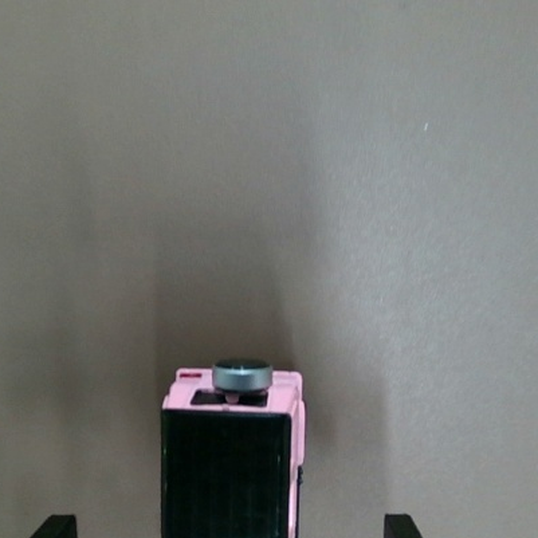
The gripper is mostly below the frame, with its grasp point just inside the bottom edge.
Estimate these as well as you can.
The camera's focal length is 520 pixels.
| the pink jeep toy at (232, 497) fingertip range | 0.8 cm. |
